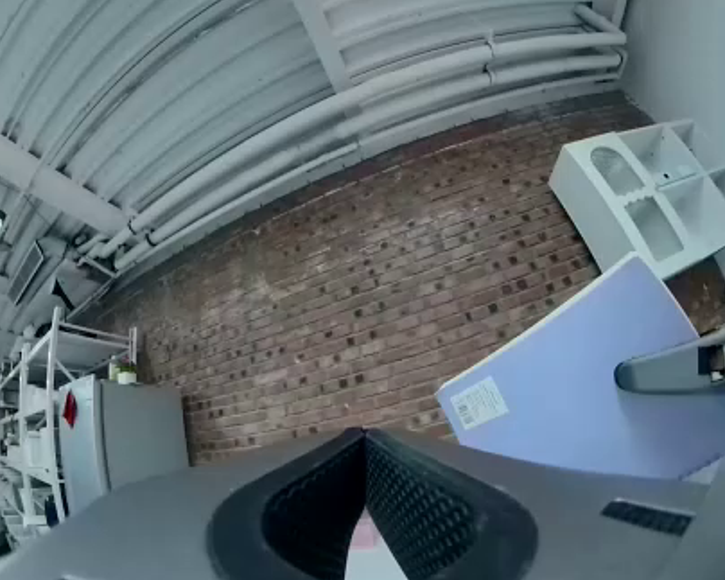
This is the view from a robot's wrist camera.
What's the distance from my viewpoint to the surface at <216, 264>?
~1.69 m.
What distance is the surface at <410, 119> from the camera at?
~1.39 m.
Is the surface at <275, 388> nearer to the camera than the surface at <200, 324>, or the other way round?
The surface at <275, 388>.
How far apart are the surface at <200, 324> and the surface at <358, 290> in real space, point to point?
~1.06 m.
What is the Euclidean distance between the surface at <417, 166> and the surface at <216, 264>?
~1.42 m.
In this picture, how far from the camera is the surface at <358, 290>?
~1.33 m.
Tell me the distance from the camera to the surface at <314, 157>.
~1.49 m.
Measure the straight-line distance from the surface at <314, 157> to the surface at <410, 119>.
~0.59 m.
